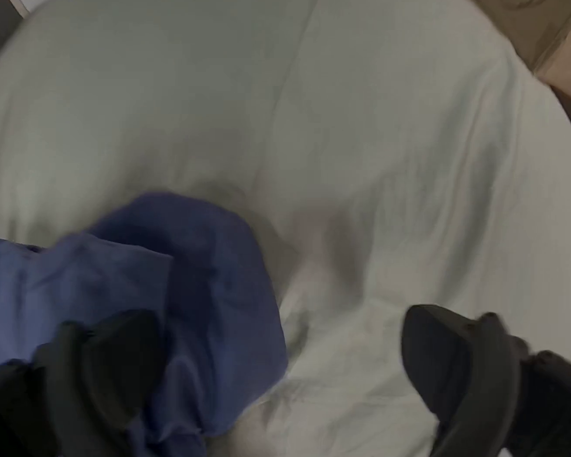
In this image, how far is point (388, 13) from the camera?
0.699ft

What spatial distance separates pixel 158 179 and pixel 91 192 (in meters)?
0.06

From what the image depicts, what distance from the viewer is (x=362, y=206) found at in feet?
0.52

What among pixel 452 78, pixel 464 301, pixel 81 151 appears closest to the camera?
pixel 464 301

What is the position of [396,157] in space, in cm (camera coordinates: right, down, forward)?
(8.2, -5.0, 16.6)

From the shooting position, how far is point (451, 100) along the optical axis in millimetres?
182

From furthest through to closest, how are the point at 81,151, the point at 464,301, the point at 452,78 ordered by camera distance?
the point at 452,78 > the point at 81,151 > the point at 464,301

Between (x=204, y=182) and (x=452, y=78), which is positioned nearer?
(x=204, y=182)

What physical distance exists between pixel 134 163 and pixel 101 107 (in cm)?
9.2

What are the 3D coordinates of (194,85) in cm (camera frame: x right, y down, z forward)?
(-7.9, -12.1, 18.0)

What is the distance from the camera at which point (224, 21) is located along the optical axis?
0.20m

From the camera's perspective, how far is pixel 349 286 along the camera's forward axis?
147mm

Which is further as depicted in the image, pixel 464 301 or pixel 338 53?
pixel 338 53

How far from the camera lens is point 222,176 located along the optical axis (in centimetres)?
16.1

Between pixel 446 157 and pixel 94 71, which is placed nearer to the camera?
pixel 446 157

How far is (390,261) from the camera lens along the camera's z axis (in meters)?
0.15

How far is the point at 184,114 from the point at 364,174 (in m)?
0.15

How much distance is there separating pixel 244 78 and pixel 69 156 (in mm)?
180

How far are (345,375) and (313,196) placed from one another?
11.6 cm

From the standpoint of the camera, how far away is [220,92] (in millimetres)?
178

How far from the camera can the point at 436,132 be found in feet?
0.57

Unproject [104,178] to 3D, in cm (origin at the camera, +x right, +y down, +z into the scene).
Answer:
(-14.4, -3.6, 16.1)

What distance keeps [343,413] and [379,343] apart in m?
0.05
